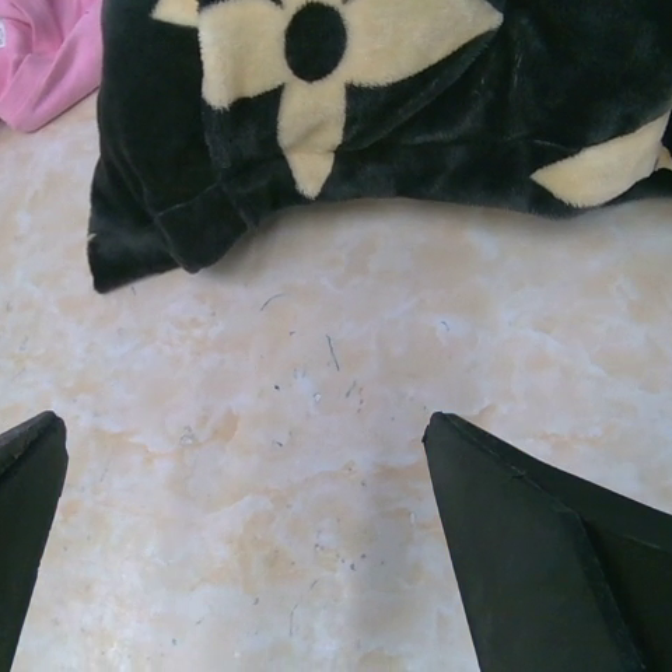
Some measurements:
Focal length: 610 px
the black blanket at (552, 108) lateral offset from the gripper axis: 13.4 centimetres to the right
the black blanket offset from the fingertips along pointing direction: 17.4 centimetres
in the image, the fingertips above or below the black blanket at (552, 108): below
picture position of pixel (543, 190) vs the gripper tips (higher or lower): higher
